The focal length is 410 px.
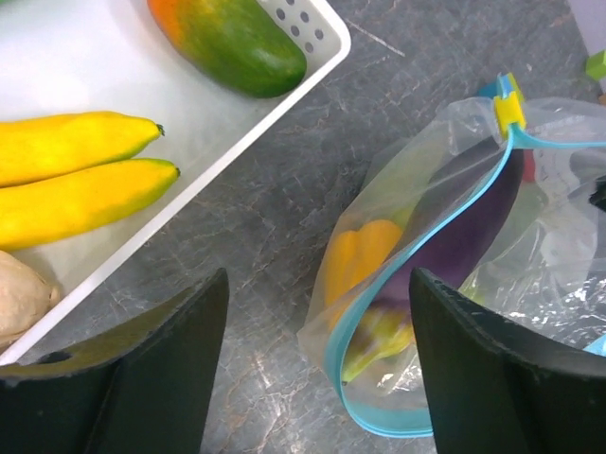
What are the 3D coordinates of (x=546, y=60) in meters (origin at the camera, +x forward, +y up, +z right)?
(0.508, 0.216, 0.315)

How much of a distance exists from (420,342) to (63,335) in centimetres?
21.9

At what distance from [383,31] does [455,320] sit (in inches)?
14.67

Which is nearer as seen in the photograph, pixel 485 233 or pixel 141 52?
pixel 485 233

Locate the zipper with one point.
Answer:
(579,145)

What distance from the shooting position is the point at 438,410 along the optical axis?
0.110 metres

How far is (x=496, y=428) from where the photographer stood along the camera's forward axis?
0.073 metres

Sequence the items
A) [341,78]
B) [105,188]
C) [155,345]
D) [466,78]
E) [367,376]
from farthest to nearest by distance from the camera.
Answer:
[466,78]
[341,78]
[105,188]
[367,376]
[155,345]

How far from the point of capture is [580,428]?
52mm

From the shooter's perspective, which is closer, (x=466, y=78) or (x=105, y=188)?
(x=105, y=188)

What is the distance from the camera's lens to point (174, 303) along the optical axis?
111 mm

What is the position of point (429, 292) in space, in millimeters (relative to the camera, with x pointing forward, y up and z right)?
(119, -20, 38)

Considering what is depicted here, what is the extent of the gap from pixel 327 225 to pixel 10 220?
0.208 meters

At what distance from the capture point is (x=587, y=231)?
0.185 meters

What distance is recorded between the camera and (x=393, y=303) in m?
0.176

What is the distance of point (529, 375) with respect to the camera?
0.202ft

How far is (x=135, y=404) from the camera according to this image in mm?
76

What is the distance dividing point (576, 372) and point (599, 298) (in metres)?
0.168

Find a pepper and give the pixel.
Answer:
(362,256)
